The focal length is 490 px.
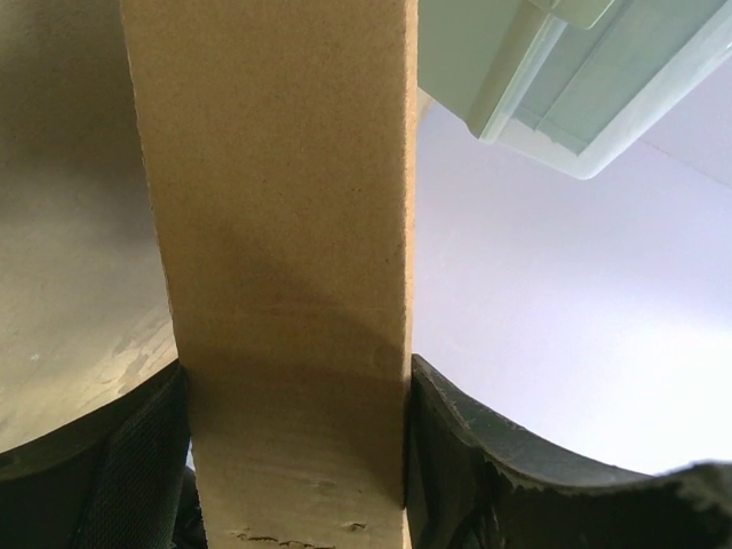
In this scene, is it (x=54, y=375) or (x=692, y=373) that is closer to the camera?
(x=54, y=375)

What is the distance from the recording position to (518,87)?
396mm

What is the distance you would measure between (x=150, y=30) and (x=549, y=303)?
31.21 inches

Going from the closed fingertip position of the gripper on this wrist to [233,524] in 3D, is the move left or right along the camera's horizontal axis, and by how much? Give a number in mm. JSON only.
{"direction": "left", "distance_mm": 19}

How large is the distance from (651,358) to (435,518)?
809mm

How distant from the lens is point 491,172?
0.847m

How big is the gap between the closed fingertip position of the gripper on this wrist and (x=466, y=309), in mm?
683

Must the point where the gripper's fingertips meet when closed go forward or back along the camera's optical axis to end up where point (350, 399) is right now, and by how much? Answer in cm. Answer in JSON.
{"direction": "back", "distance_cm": 3.1}

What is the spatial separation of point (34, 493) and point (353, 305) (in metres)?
0.067

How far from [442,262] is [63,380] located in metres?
0.630

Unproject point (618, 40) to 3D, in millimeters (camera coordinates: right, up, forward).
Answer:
(169, 158, 343)

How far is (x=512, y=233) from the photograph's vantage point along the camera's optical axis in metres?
0.827

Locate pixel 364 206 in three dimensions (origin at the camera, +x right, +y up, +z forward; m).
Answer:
(-0.001, 0.014, 0.102)

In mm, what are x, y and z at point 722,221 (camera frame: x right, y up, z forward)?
(572, 86, 828)

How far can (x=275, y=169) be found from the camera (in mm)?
101

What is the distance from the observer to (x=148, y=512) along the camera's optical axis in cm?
9.6

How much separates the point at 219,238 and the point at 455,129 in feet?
2.662

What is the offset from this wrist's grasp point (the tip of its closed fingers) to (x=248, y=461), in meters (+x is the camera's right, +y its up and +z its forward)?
(-0.012, -0.023, -0.021)

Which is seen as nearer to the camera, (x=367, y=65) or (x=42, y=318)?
(x=367, y=65)

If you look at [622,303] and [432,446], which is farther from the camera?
[622,303]

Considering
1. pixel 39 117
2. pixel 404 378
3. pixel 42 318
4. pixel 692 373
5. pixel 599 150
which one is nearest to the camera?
pixel 404 378

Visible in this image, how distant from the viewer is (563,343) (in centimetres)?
79.6

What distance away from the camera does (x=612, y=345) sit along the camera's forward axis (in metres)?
0.794

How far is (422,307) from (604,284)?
0.292 m

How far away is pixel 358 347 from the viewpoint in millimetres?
112

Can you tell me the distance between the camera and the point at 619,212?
0.833m

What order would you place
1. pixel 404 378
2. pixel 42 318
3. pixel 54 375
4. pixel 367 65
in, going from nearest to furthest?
pixel 367 65
pixel 404 378
pixel 42 318
pixel 54 375
